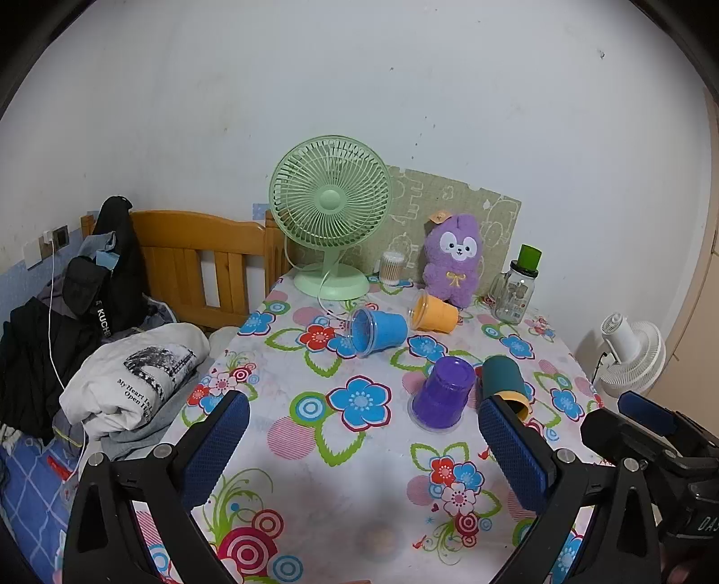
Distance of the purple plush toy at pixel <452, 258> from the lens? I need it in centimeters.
Roughly 59.3 centimeters from the viewpoint.
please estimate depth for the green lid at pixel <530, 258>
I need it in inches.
Close to 20.8 inches.
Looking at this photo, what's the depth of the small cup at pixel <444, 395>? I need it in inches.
It's 11.7 inches away.
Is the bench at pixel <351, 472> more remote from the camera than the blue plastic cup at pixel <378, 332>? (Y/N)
N
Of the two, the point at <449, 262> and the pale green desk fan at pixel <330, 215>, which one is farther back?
The point at <449, 262> lies farther out.
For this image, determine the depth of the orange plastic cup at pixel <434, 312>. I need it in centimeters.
Depth: 48.9 centimeters.
